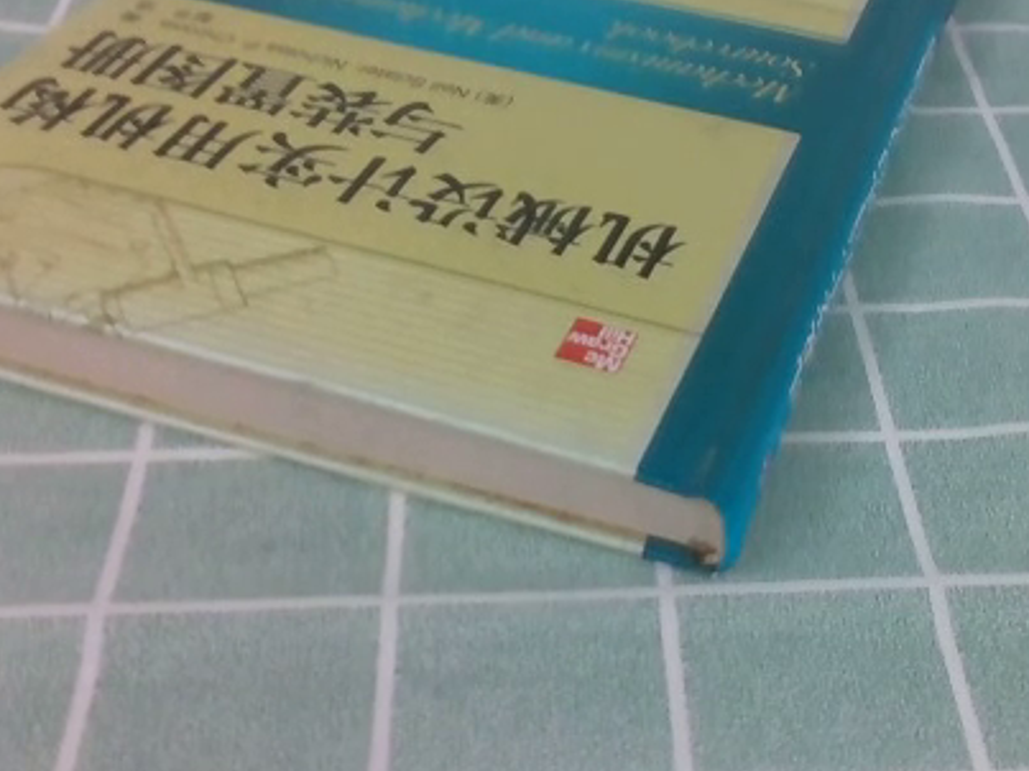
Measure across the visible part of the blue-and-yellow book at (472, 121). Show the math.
Physical span ≈ 19.5 cm
Edges: (76, 13), (857, 226)
Apparent span = √((857 − 76)² + (226 − 13)²) = 810 px
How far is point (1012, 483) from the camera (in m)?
0.301
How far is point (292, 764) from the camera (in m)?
0.247
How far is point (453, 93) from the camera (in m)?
0.355
